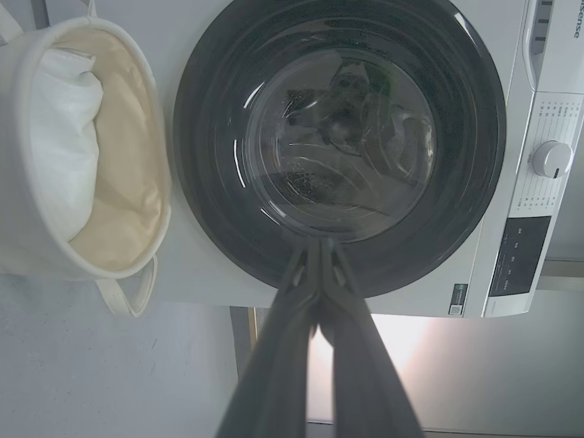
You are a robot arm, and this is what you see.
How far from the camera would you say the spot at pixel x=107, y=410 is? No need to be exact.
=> From the viewpoint of this photo, the spot at pixel x=107, y=410 is 81 centimeters away.
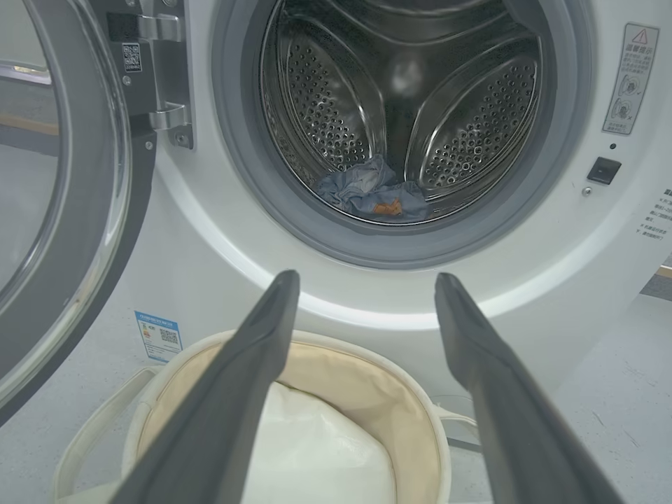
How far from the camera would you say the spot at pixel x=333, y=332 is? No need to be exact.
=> From the viewpoint of this photo, the spot at pixel x=333, y=332 is 46 centimeters away.
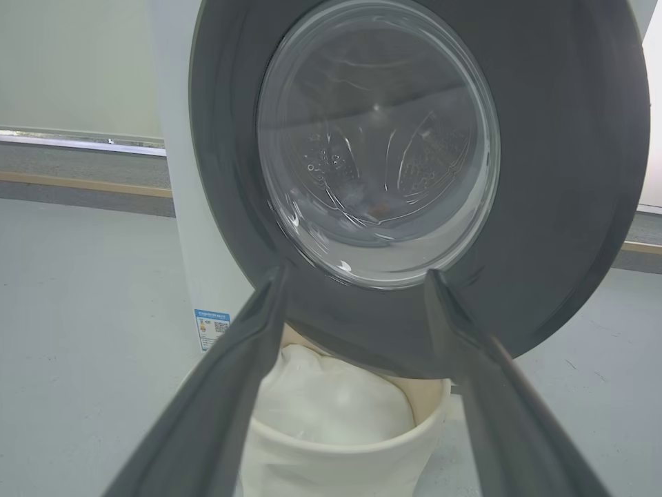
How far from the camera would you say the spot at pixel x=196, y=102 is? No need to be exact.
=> From the viewpoint of this photo, the spot at pixel x=196, y=102 is 43 centimeters away.
